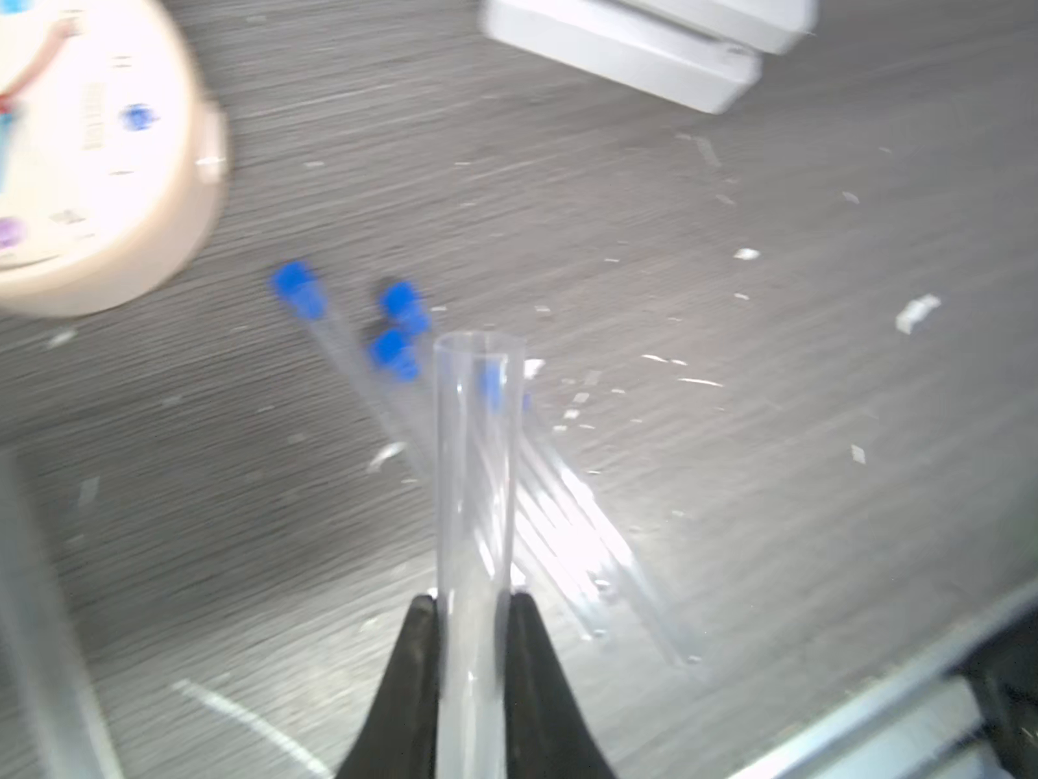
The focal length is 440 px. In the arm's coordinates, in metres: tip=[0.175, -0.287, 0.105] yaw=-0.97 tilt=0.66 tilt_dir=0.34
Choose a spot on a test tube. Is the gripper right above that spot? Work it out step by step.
Test tube: pixel (472, 653)
Going straight down, the gripper lands at: (459, 624)
Gap right in the image ~ 0.001 m
Gap up in the image ~ -0.002 m
Image right, in the arm's axes = (cos(yaw), sin(yaw)) = (cos(-0.97), sin(-0.97)) = (0.565, -0.825)
Image up, in the arm's axes = (-sin(yaw), cos(yaw)) = (0.825, 0.565)
Move = gap right * image right + gap up * image up = 0.001 * (0.565, -0.825) + (-0.002) * (0.825, 0.565) = (-0.001, -0.002) m
New position = tip + move = (0.175, -0.287) + (-0.001, -0.002) = (0.174, -0.289) m
Length of the move = sqrt((-0.001)**2 + (-0.002)**2) = 0.002 m
Lined up (within 0.02 m)? 0.002 < 0.02, so yes
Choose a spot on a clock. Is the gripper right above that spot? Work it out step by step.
Clock: pixel (31, 131)
Going straight down, the gripper lands at: (459, 624)
Gap right in the image ~ -0.131 m
Gap up in the image ~ 0.131 m
Image right, in the arm's axes = (cos(yaw), sin(yaw)) = (cos(-0.97), sin(-0.97)) = (0.565, -0.825)
Image up, in the arm's axes = (-sin(yaw), cos(yaw)) = (0.825, 0.565)
Move = gap right * image right + gap up * image up = -0.131 * (0.565, -0.825) + 0.131 * (0.825, 0.565) = (0.034, 0.182) m
New position = tip + move = (0.175, -0.287) + (0.034, 0.182) = (0.209, -0.105) m
Length of the move = sqrt(0.034**2 + 0.182**2) = 0.185 m
Lined up (within 0.02 m)? 0.185 >= 0.02, so no
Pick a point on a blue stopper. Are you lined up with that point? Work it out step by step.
Blue stopper: pixel (294, 282)
Going straight down, the gripper lands at: (459, 624)
Gap right in the image ~ -0.053 m
Gap up in the image ~ 0.100 m
Image right, in the arm's axes = (cos(yaw), sin(yaw)) = (cos(-0.97), sin(-0.97)) = (0.565, -0.825)
Image up, in the arm's axes = (-sin(yaw), cos(yaw)) = (0.825, 0.565)
Move = gap right * image right + gap up * image up = -0.053 * (0.565, -0.825) + 0.100 * (0.825, 0.565) = (0.053, 0.100) m
New position = tip + move = (0.175, -0.287) + (0.053, 0.100) = (0.228, -0.187) m
Length of the move = sqrt(0.053**2 + 0.100**2) = 0.113 m
Lined up (within 0.02 m)? 0.113 >= 0.02, so no
